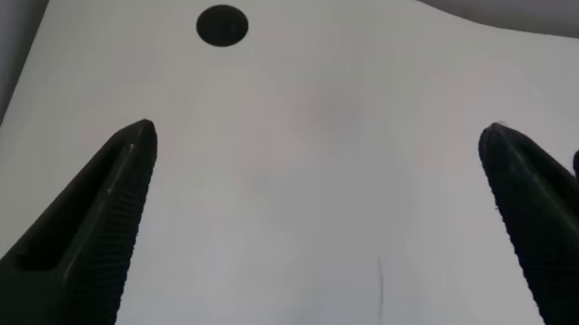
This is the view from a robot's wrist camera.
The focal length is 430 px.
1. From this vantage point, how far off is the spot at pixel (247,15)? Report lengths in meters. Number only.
0.497
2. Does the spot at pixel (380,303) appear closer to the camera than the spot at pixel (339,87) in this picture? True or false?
true
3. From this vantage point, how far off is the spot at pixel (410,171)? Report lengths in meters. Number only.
0.441
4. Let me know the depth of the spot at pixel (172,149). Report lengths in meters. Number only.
0.429
